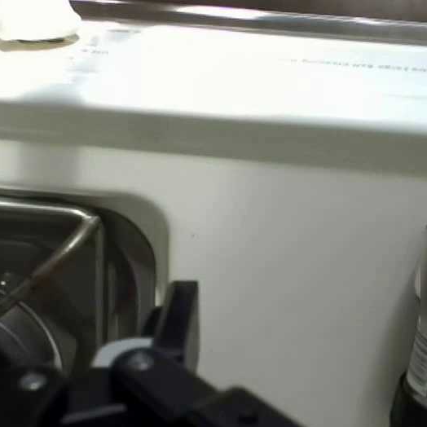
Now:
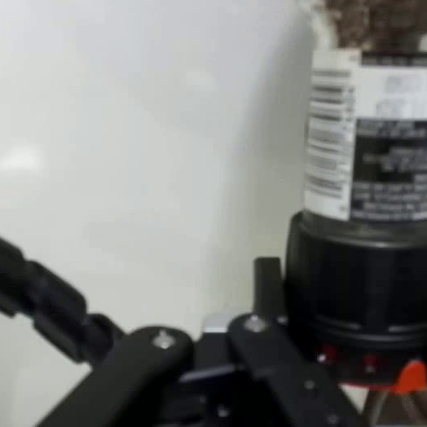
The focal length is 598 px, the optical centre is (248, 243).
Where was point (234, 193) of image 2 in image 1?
out of view
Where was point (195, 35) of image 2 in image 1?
[332, 363]
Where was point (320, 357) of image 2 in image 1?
moved
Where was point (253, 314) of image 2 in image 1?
on the gripper
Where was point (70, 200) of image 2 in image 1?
out of view
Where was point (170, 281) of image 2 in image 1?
out of view
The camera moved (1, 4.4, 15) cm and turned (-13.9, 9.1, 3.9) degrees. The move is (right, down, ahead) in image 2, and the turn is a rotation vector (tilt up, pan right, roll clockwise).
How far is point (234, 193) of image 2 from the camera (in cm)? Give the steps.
Match in image 1: out of view, so can't triangulate
Estimated depth ≈ 20.7 cm
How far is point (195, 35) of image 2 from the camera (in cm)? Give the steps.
Match in image 1: (332, 363)
Lens distortion: small
With the camera's turn undone = (332, 363) rotated by (13.9, -9.1, -3.9) degrees = (238, 213)
Shift in y = 213 - 35 = 178 px
Pixels from centre = 213 - 243 = -30 px
Depth = (focal length * move down - pixels from centre * move ahead) / shift = (598 * 4.4 - (-30) * 15) / 178 = (2631.2 - (-450)) / 178 = 3081.2 / 178 = 17.3 cm
